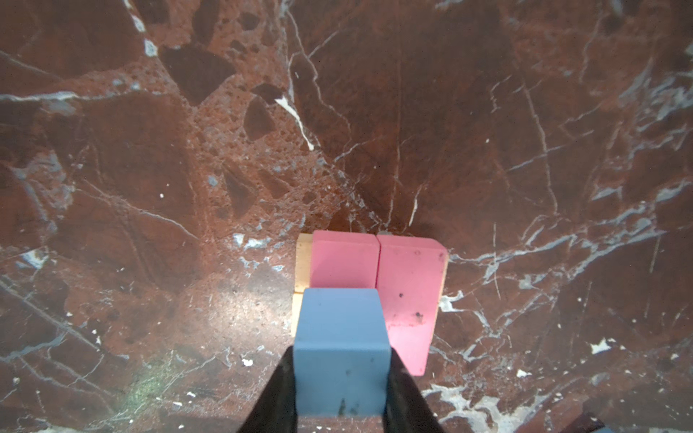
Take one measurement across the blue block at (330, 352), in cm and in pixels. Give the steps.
Actual size ≈ 3.0 cm
Opposite edges: (293, 352), (391, 353)
Size in pixels = √((391 − 293)² + (353 − 352)²) = 98 px
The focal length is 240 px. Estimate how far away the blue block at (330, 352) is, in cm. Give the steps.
Distance = focal length × actual size / size in pixels = 240 × 3.0 / 98 = 7.3 cm
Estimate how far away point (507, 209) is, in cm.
13.1
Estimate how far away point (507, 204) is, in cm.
13.0
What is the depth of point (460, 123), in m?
0.120
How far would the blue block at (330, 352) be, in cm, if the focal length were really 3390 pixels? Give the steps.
Distance = focal length × actual size / size in pixels = 3390 × 3.0 / 98 = 103.8 cm
